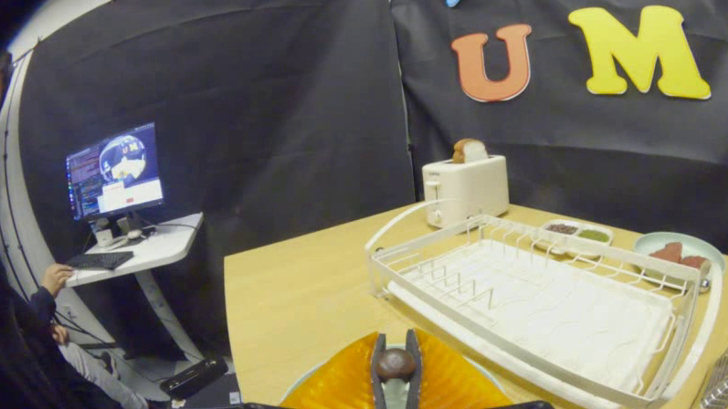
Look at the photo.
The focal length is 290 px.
The desk @ (156, 246) and the toaster @ (465, 189) differ in depth, and the closer of them is the toaster.
The table @ (298, 292) is at a depth of 45.3 centimeters.
The z-distance from the camera to pixel (348, 53) is 104.3 centimeters.
The depth of pixel (634, 186) is 51.4 centimeters.
Taking depth into account, pixel (283, 200) and the desk @ (156, 246) are 50.6 centimeters apart.
Measured point to point, pixel (348, 53) and the table @ (298, 292) are 104.7 centimeters apart.
